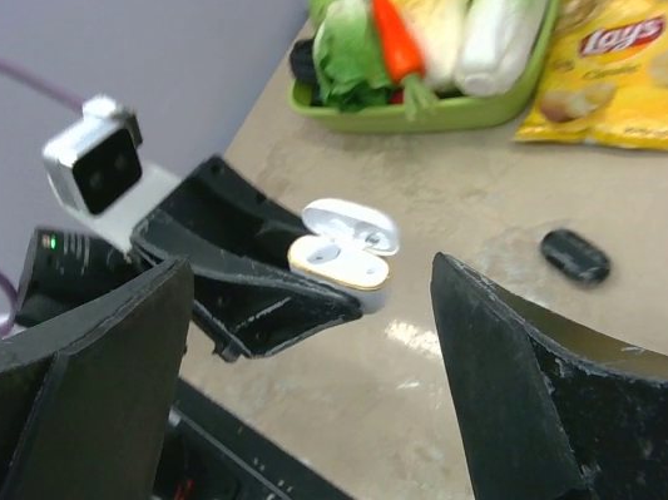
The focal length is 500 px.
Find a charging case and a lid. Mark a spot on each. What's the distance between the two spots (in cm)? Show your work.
Charging case: pixel (350, 243), depth ≈ 24.9 cm
Lid: pixel (339, 218), depth ≈ 24.8 cm
Difference in the image plane ≈ 1.4 cm
Depth difference = 24.9 − 24.8 = 0.1 cm
Distance = √(difference in the image plane² + depth difference²) = √(1.4² + 0.1²) = 1.4 cm
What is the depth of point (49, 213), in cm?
70.1
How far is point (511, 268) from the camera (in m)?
0.51
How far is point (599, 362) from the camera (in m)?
0.07
